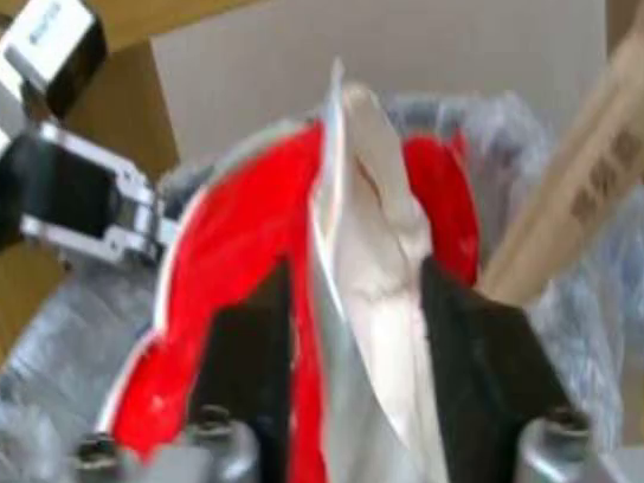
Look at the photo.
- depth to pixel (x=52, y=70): 24.0 centimetres
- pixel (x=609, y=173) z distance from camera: 11.5 centimetres
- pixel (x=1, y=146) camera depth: 21.8 centimetres
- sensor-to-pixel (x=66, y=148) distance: 22.1 centimetres
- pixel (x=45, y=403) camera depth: 21.2 centimetres
